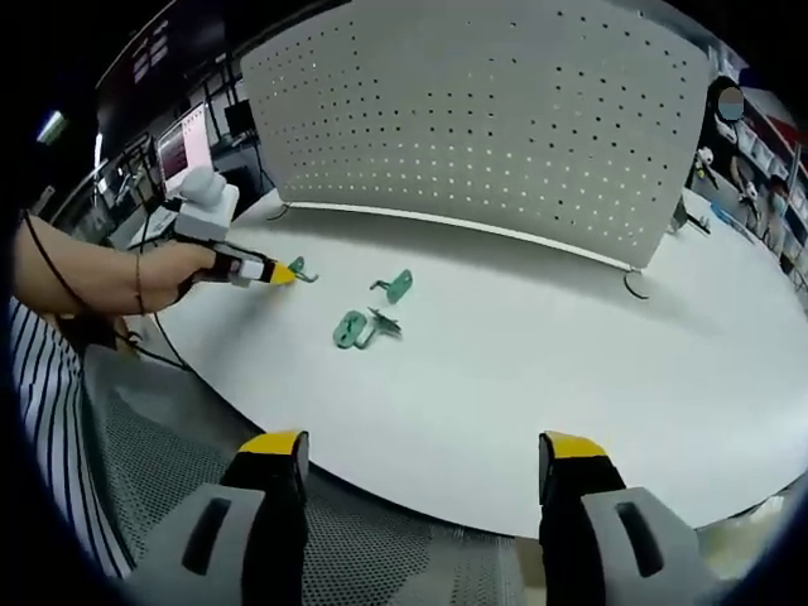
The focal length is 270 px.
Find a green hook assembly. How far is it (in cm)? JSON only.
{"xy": [397, 289], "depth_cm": 30.3}
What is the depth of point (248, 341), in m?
0.290
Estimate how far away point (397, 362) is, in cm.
26.0
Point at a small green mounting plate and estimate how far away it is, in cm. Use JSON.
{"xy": [351, 325], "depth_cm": 28.6}
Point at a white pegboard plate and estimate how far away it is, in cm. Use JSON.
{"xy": [539, 119], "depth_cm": 23.0}
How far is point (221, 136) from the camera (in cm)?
295.0
